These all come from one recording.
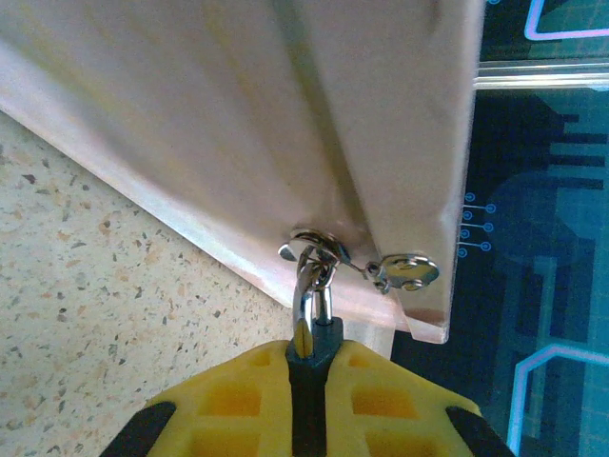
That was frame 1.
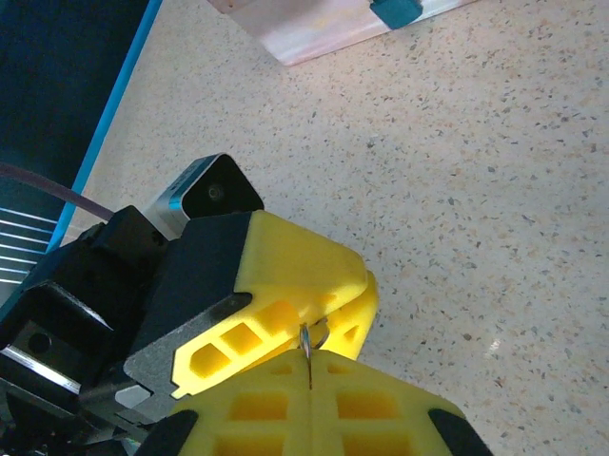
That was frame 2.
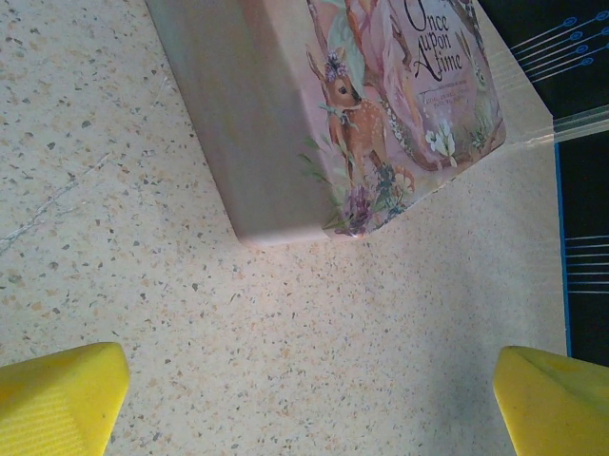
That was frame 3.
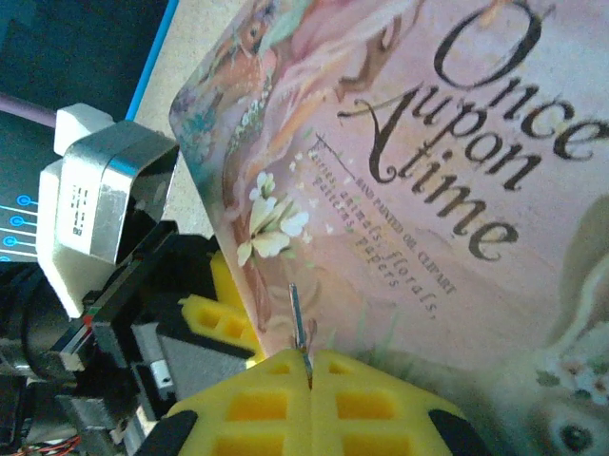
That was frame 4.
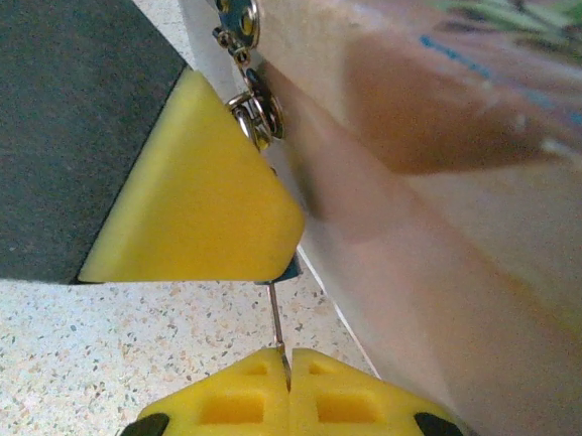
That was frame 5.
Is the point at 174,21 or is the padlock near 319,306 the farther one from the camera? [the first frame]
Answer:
The padlock near 319,306.
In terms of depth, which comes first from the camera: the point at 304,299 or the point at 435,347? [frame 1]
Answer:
The point at 304,299.
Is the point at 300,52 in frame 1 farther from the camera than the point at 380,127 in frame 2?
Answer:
No.
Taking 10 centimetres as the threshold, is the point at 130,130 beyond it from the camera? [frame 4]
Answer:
Yes.
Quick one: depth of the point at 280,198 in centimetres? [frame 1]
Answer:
7.7 centimetres.
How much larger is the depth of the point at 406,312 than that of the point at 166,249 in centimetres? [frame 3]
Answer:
14.0 centimetres.
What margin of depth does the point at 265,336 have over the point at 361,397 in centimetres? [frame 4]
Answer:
5.4 centimetres.
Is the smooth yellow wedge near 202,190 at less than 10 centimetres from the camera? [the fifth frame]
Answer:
Yes.
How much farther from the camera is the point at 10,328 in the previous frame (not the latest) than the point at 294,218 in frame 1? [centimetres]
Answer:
7.9 centimetres.
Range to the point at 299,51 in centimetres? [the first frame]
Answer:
4.3 centimetres.
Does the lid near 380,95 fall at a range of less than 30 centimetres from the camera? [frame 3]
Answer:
Yes.
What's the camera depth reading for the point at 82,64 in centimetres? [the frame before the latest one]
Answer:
57.8 centimetres.
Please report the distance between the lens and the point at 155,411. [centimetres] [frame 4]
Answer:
16.3 centimetres.
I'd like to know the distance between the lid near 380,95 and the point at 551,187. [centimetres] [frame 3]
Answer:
68.6 centimetres.
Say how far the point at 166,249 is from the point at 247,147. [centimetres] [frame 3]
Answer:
6.8 centimetres.
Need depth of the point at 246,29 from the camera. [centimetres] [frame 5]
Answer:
7.5 centimetres.
